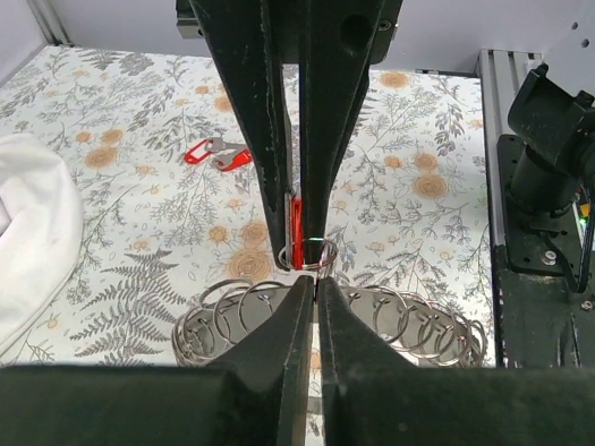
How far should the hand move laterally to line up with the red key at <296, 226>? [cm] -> 0.5 to the left
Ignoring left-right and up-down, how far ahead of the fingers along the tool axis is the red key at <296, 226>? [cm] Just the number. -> 0.8
